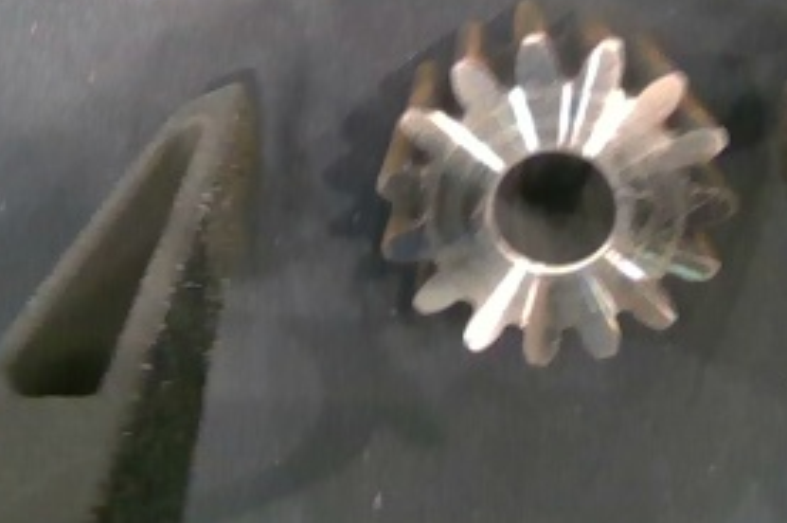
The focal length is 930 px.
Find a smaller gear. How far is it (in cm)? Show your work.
Pixel: (563, 240)
Edge pixels: (395, 139), (715, 251)
Size in pixels = √((715 - 395)² + (251 - 139)²) = 339 px
Physical size ≈ 4.1 cm
Depth = focal length × physical size / size in pixels = 930 × 4.1 / 339 = 11.2 cm
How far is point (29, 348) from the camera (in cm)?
7.9
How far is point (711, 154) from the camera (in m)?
0.11
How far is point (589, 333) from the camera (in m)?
0.12
